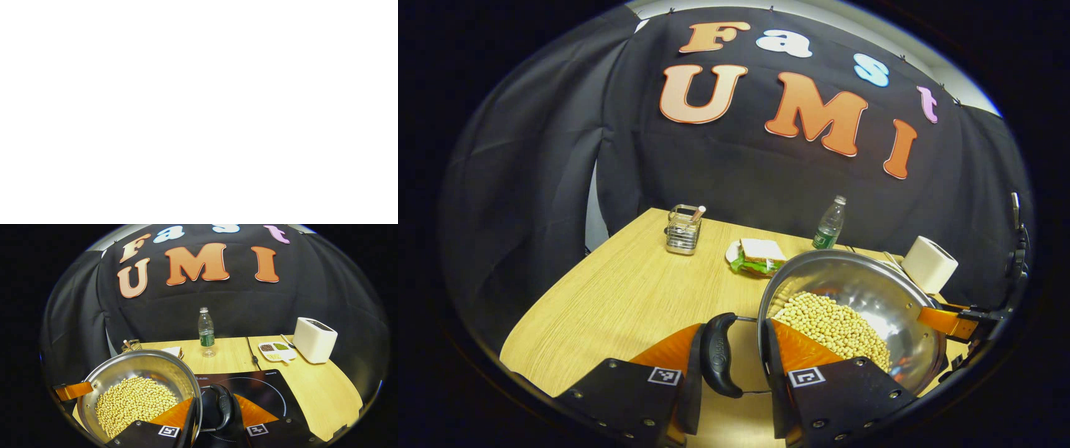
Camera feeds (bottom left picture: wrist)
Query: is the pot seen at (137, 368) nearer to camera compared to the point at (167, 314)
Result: yes
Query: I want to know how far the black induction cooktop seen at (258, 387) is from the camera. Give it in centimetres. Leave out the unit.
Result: 22.8
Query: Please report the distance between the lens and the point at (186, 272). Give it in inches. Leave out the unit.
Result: 22.1
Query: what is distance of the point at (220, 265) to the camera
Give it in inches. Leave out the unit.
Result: 20.5
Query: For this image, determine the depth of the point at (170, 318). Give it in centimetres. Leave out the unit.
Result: 69.8
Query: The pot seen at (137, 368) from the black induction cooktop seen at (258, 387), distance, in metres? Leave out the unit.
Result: 0.290
